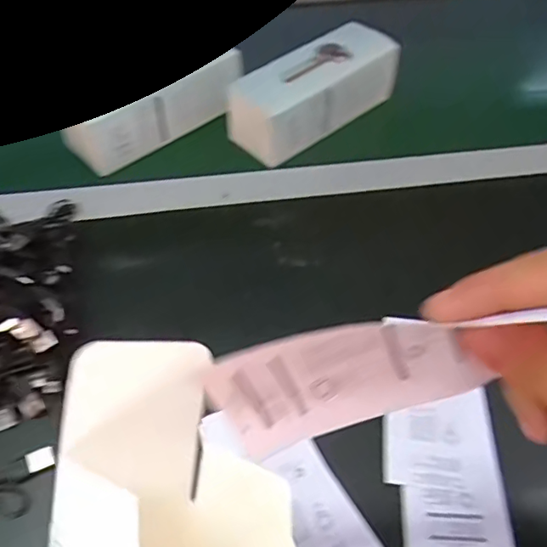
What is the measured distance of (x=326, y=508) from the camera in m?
0.33

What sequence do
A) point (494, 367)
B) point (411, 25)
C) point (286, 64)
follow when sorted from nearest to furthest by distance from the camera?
point (494, 367) → point (286, 64) → point (411, 25)

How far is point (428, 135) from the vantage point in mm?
1278

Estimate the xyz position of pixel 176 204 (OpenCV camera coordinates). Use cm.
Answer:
(-8.2, -5.9, 47.6)

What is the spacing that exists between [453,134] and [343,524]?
3.535ft

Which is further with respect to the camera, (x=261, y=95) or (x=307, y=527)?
(x=261, y=95)

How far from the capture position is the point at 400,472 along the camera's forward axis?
0.35m

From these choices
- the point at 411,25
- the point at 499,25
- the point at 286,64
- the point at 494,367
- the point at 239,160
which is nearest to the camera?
the point at 494,367

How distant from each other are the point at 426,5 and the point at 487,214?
861 mm

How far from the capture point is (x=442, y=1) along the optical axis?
3.668 ft

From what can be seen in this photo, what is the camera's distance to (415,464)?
13.83 inches

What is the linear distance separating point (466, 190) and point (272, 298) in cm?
18.2

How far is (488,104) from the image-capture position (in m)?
1.14

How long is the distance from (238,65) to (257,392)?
0.42 metres

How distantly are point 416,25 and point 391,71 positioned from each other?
0.73 meters

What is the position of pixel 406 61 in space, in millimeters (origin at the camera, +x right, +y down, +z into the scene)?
(290, -463, 1228)

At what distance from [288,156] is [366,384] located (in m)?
0.37

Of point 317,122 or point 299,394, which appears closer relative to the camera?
point 299,394

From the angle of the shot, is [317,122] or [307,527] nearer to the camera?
[307,527]

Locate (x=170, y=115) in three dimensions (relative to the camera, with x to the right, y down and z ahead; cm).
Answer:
(-9.4, -14.4, 51.3)

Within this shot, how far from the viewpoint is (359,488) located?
0.34 meters

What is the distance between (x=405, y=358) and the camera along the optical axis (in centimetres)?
18.4

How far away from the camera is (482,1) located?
1049 mm
